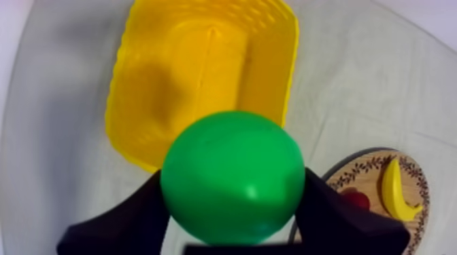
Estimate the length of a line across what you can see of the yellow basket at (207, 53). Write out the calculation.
Actual size ≈ 19.3 cm
Edge pixels: (110, 86), (290, 86)
Size in the image = 290 - 110 = 180 px
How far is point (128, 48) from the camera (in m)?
0.265
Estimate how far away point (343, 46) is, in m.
0.391
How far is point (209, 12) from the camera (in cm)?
34.2
